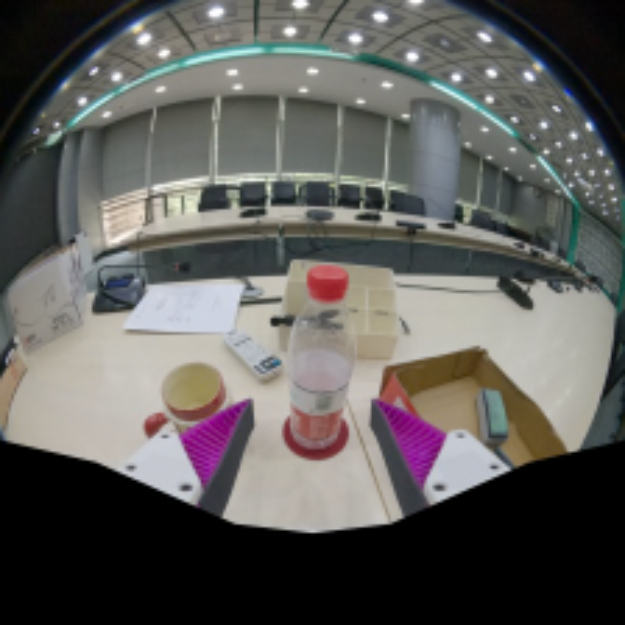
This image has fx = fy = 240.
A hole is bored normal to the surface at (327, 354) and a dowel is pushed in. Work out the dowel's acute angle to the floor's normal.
75 deg
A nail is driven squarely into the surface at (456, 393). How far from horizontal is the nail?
90 deg
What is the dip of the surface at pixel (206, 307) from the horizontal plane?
3 deg
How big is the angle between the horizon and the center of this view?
31 deg
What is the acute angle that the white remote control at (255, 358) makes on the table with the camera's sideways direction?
46 deg
